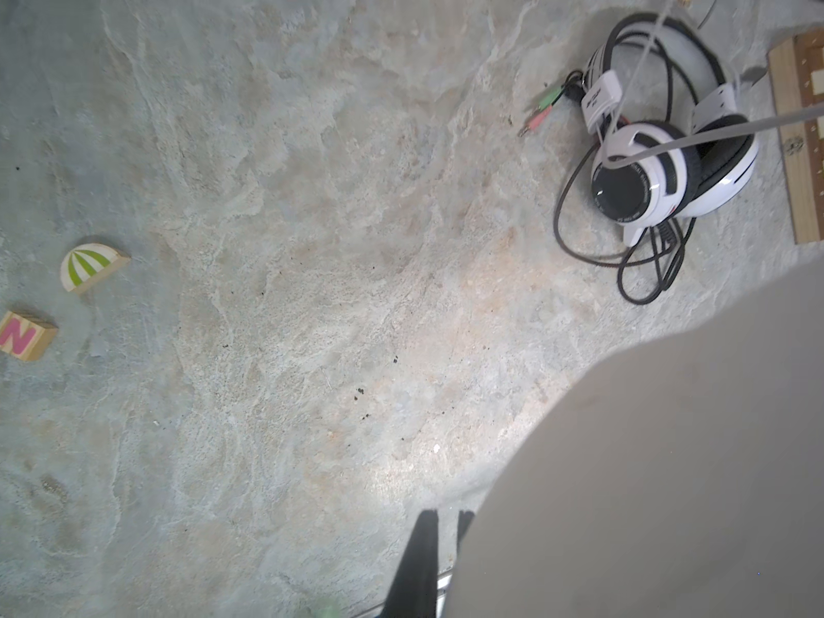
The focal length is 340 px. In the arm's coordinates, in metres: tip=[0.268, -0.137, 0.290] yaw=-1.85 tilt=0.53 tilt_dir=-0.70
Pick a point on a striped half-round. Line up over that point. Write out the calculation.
Striped half-round: at (92, 264)
Going straight down, the gripper lands at: (441, 529)
Offset right in the image ≈ -0.242 m
Offset up in the image ≈ 0.107 m
Image right, in the arm's axes = (cos(yaw), sin(yaw)) = (cos(-1.85), sin(-1.85)) = (-0.276, -0.961)
Image up, in the arm's axes = (-sin(yaw), cos(yaw)) = (0.961, -0.276)
Move = offset right × image right + offset up × image up = -0.242 × (-0.276, -0.961) + 0.107 × (0.961, -0.276) = (0.170, 0.203) m
New position = tip + move = (0.268, -0.137) + (0.170, 0.203) = (0.438, 0.066) m
Length of the move = √(0.170² + 0.203²) = 0.265 m
Lined up already (within 0.02 m)? 0.265 ≥ 0.02, so no
